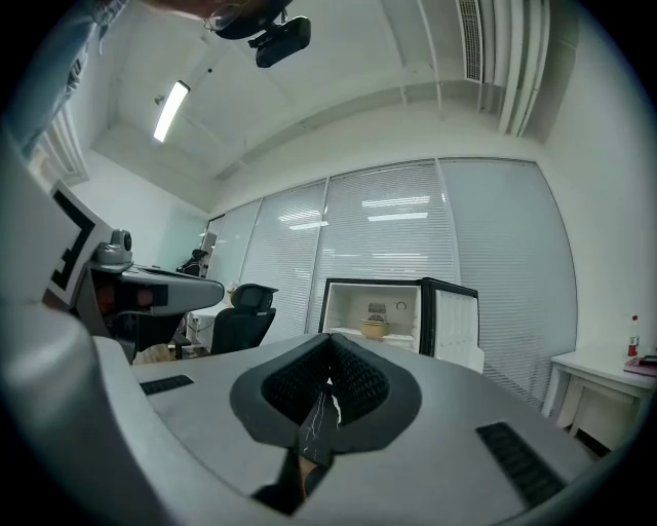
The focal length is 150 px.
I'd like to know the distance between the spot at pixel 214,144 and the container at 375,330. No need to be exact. My estimate is 3.6 m.
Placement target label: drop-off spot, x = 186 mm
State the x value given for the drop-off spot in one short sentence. The drop-off spot's x value is 186 mm.
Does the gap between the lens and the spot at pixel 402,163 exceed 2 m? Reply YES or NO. NO
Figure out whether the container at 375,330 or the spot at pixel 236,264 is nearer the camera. The nearer one is the container at 375,330.
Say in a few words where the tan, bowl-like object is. Inside the open white-lined box.
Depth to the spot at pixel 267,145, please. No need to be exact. Roughly 2.3 m.
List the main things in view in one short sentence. In view are an office chair, an open fridge-like box with a tan object inside, windows with blinds, a ceiling light, a white table with a bottle, and the dark gripper.
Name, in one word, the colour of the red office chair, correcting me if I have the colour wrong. Black
